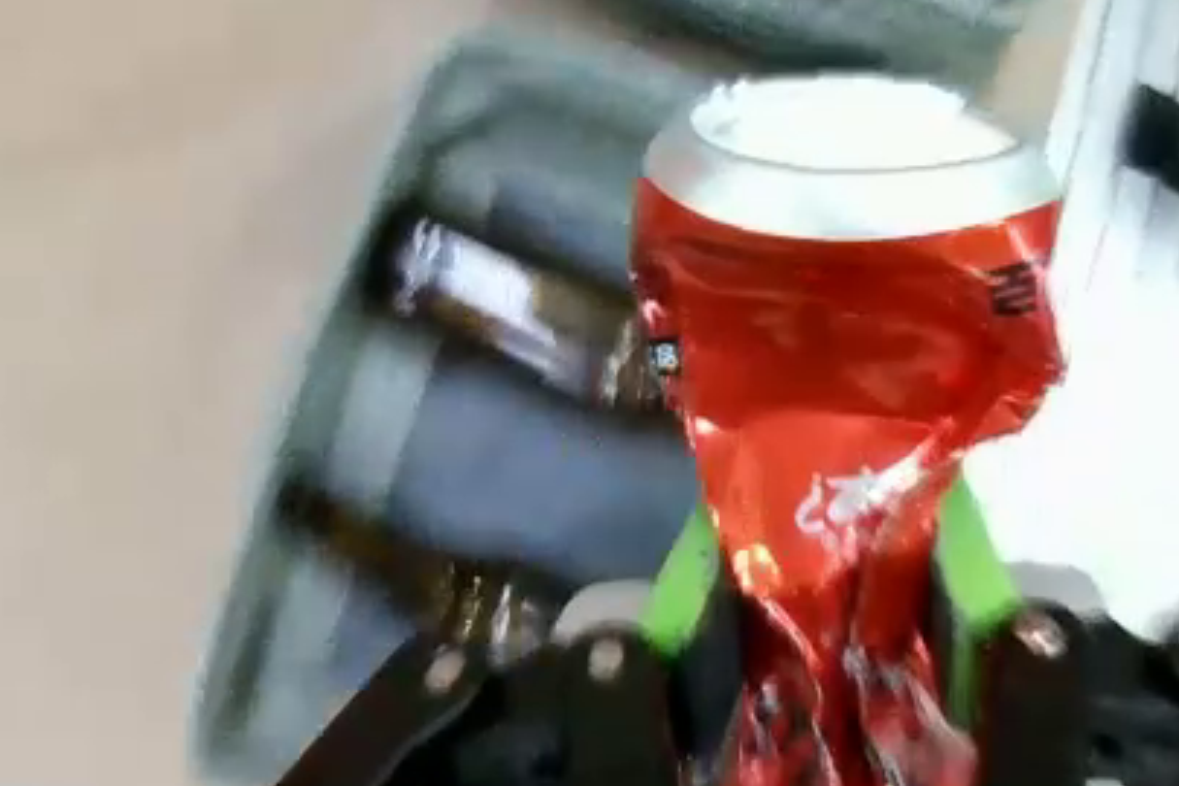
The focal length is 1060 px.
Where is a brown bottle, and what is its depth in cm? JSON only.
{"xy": [569, 333], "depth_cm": 38.6}
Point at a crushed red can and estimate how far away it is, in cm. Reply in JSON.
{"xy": [845, 237], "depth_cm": 11.6}
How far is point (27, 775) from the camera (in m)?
0.376
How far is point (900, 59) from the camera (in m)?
0.400
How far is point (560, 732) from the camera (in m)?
0.102
